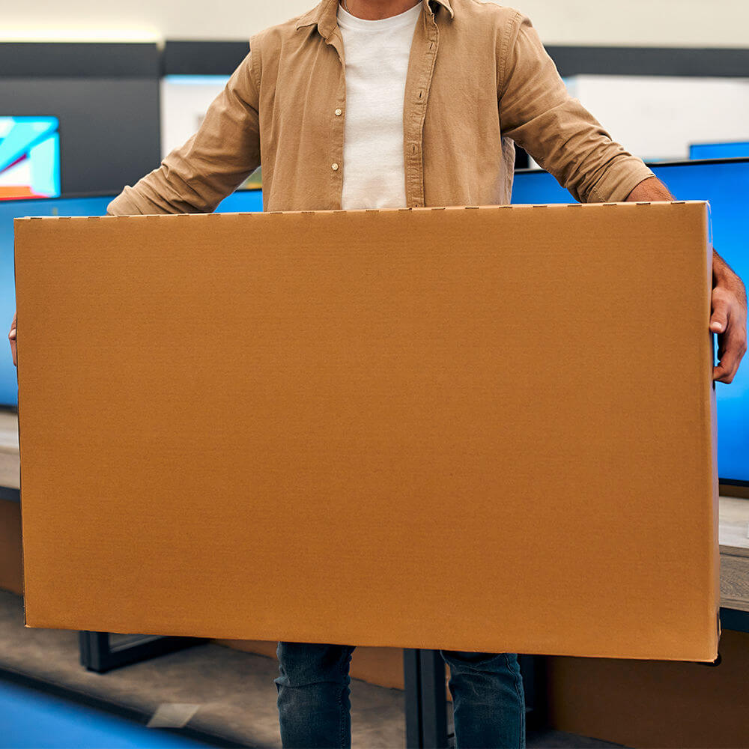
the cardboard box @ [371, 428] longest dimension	1.1 meters.
